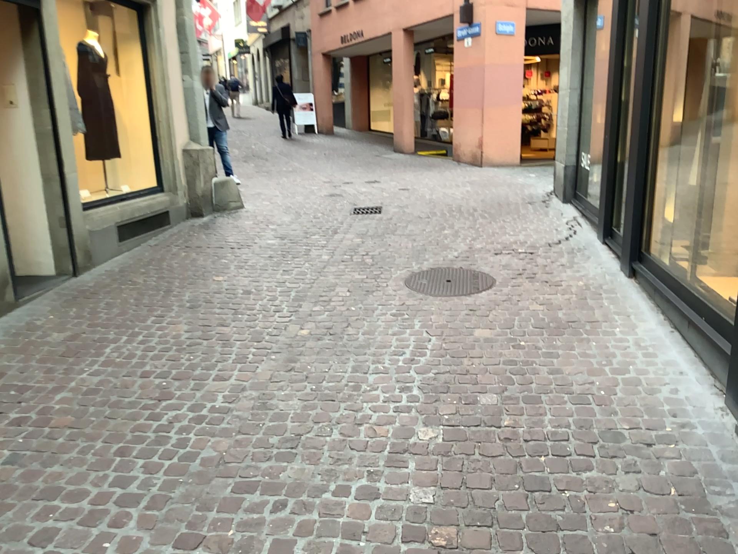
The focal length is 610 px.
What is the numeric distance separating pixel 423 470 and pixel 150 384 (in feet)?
5.41

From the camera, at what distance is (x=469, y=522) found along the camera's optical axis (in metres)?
2.17

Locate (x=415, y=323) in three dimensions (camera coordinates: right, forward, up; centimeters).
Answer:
(34, 398, -30)

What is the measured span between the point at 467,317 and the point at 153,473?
221 centimetres

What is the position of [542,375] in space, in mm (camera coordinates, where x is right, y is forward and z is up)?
(928, 3160, -506)

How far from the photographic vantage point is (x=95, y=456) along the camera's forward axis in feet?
8.77

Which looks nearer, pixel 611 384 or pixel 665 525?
pixel 665 525

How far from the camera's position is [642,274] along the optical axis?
4.37m

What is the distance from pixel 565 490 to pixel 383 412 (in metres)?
0.93

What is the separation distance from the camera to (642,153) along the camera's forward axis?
14.2 feet

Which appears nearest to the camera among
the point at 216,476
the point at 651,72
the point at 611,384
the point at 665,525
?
the point at 665,525

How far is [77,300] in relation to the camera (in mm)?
4598

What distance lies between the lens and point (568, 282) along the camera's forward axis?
14.9 ft

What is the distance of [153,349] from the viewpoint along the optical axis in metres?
3.75

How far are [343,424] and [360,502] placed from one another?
572 millimetres

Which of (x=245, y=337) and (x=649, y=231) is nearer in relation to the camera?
(x=245, y=337)

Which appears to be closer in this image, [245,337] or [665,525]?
[665,525]

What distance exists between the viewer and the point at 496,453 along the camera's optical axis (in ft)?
8.36

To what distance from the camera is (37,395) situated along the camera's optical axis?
322 cm

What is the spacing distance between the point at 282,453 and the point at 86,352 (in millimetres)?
1748

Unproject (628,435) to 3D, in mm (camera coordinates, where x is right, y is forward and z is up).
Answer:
(1124, 2582, -669)

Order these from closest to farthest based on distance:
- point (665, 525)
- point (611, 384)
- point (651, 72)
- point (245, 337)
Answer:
point (665, 525) → point (611, 384) → point (245, 337) → point (651, 72)

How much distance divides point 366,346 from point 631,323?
63.9 inches
